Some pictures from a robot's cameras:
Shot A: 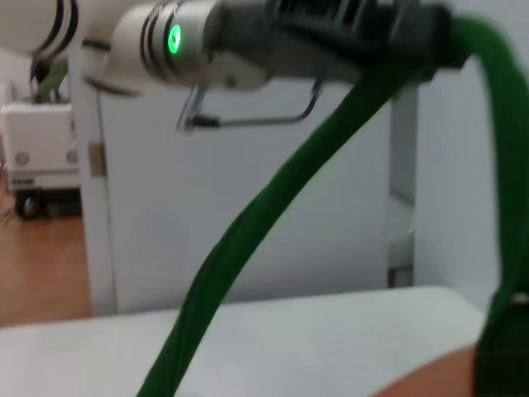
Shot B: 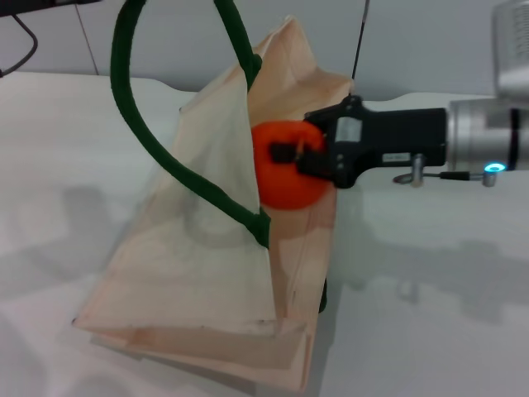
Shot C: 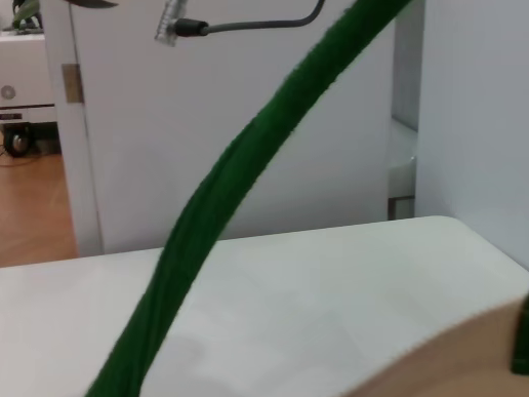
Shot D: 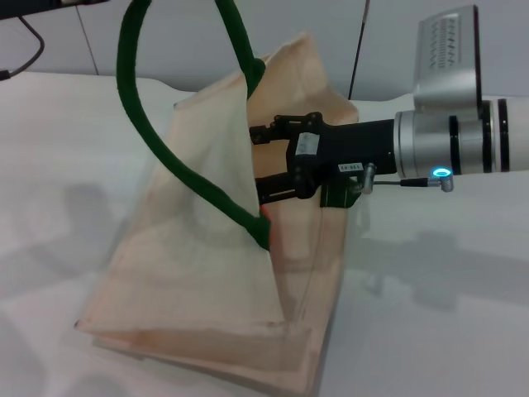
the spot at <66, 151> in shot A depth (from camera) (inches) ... 142
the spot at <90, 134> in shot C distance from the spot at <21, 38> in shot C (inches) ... 117
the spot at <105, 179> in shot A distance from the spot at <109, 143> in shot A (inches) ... 2
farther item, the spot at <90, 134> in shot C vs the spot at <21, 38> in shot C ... spot at <21, 38> in shot C
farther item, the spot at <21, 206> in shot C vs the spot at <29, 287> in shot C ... spot at <21, 206> in shot C
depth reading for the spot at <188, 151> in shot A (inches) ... 31
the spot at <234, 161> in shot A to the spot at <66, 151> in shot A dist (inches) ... 119
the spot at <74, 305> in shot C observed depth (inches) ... 25
